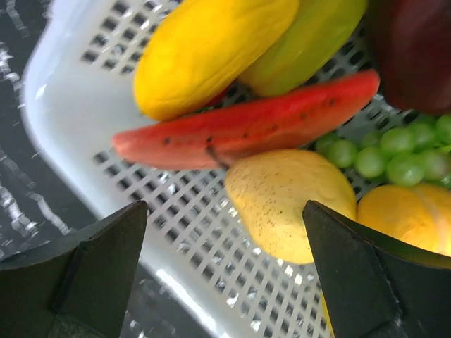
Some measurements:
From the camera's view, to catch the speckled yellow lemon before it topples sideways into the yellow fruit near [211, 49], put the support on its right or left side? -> Left
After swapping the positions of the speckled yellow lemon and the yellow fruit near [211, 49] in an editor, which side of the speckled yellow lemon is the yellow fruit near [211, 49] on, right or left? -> Right
